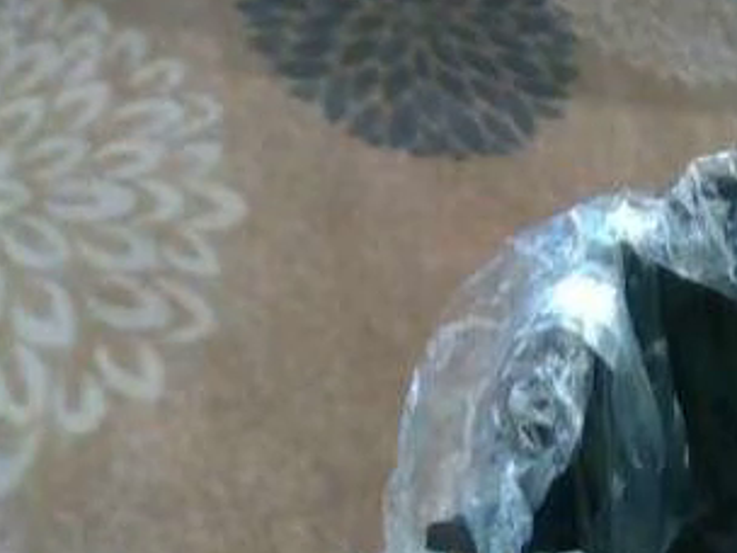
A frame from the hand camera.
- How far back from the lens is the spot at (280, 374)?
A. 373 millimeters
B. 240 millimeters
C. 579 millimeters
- C
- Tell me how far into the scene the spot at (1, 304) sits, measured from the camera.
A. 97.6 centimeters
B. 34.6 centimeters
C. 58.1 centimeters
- C
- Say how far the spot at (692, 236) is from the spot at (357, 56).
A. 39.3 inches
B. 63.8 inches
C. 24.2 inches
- C
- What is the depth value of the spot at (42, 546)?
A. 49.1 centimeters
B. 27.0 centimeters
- A
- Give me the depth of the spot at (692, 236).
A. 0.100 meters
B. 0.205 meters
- B
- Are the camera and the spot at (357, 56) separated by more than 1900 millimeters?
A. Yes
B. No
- B
